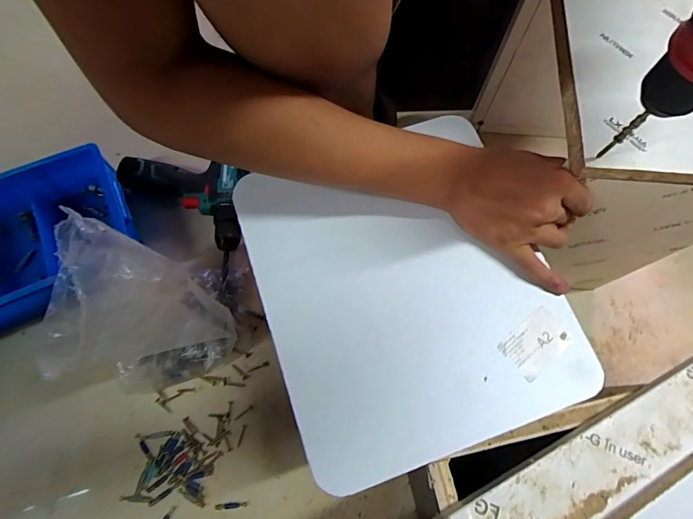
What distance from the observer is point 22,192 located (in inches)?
22.18

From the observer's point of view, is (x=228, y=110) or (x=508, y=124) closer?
(x=228, y=110)

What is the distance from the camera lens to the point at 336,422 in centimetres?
33.5

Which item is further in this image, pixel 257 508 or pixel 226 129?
pixel 257 508

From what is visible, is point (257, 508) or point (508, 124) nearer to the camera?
point (257, 508)

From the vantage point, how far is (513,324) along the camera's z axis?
0.359 metres

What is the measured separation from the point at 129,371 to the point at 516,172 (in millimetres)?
534

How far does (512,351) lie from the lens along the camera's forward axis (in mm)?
350

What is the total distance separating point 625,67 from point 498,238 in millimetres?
195

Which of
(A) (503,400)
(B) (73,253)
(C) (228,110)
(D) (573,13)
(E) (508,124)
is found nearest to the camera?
(C) (228,110)

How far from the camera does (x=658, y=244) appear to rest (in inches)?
17.66

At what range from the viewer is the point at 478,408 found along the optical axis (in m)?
0.336

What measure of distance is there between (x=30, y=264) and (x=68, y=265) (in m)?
0.245

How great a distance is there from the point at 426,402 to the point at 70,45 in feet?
1.198

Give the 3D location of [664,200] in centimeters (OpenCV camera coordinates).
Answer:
(29.1, -5.4, 36.6)

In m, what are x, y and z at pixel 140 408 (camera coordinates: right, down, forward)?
(-0.279, 0.202, 0.540)

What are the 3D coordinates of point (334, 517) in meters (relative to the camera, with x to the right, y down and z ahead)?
(-0.015, 0.329, 0.509)

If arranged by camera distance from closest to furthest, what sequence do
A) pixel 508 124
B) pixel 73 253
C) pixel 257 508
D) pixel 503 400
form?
pixel 503 400 < pixel 73 253 < pixel 257 508 < pixel 508 124

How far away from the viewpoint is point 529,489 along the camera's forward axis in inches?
13.24

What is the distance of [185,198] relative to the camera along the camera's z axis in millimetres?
623

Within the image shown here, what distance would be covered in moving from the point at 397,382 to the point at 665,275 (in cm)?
52.4

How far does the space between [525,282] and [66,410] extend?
596 mm

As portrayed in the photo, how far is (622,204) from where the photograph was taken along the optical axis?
1.244 feet
